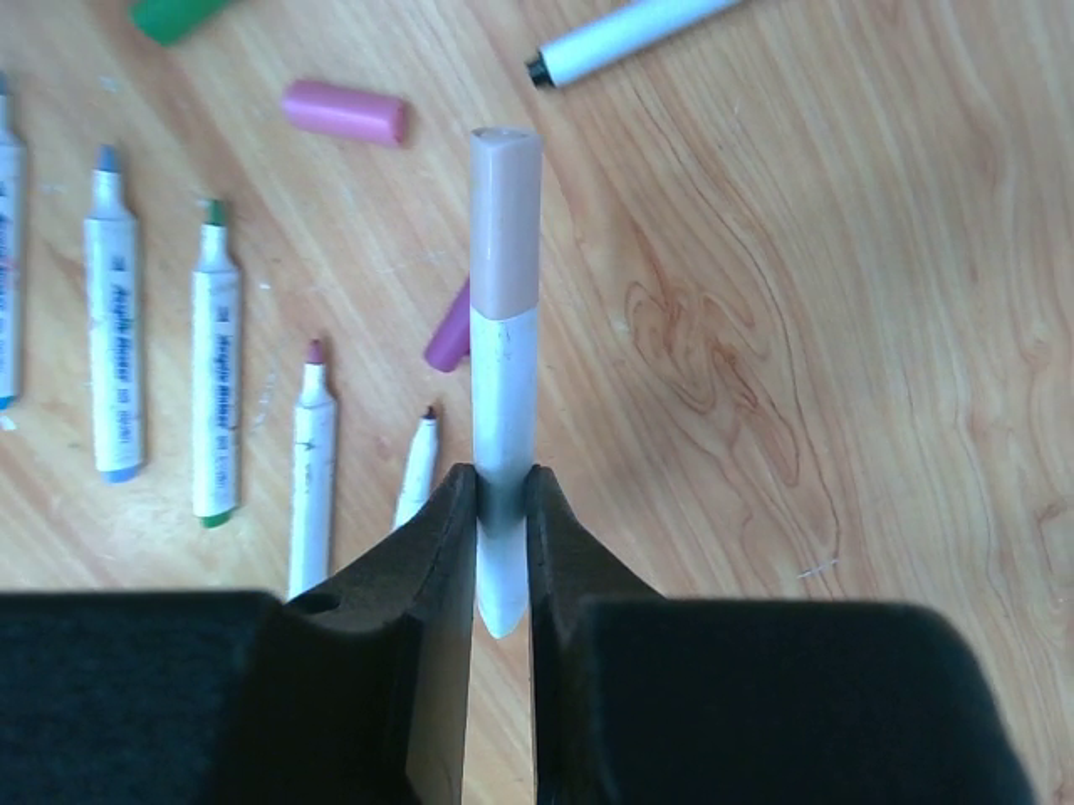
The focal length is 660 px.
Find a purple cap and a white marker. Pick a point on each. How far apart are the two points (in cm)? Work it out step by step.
Purple cap: at (448, 344), depth ≈ 19.2 cm
White marker: at (109, 225), depth ≈ 19.1 cm
Gap in the image plane ≈ 10.7 cm
Depth gap = 19.2 - 19.1 = 0.1 cm
Distance = √(gap in the image plane² + depth gap²) = √(10.7² + 0.1²) = 10.7 cm
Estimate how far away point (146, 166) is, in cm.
19.2
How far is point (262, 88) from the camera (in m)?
0.180
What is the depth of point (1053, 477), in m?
0.195
